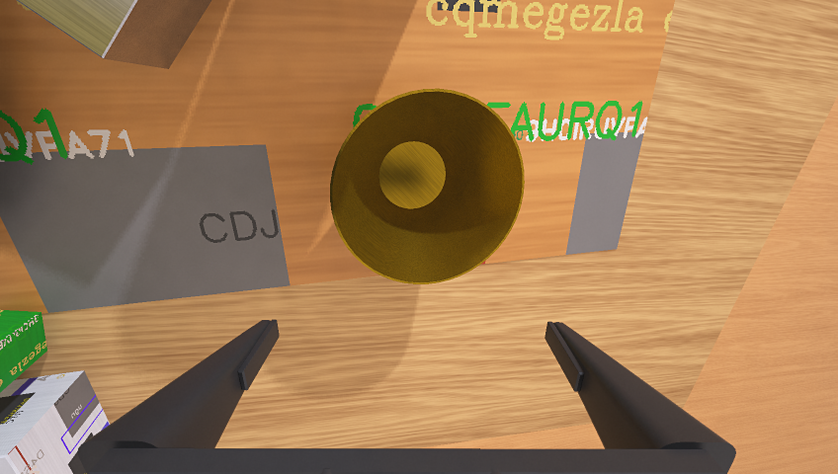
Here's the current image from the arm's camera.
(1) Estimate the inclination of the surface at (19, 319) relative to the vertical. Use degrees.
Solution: 0
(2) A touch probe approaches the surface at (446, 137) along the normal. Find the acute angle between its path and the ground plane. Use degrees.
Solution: 30
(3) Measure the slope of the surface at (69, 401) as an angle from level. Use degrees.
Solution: 90
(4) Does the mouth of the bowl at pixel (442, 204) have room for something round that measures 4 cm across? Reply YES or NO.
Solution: YES
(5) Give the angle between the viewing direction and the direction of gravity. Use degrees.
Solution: 26
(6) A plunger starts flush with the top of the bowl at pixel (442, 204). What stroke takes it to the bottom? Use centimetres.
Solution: 5
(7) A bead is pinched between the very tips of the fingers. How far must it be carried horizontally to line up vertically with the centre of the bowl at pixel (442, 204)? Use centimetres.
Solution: 4
